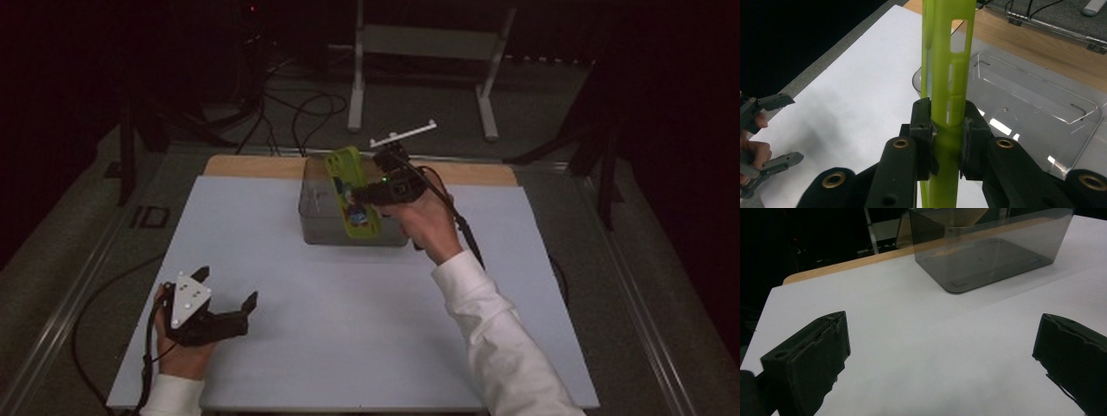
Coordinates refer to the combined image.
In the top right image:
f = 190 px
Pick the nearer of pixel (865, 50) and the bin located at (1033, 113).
the bin located at (1033, 113)
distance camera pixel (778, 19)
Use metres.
~0.961 metres
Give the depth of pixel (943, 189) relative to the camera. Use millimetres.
~94 millimetres
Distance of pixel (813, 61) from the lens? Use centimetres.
~126.9 centimetres
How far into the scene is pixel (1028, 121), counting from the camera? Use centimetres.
~29.4 centimetres
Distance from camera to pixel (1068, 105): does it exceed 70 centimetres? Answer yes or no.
no
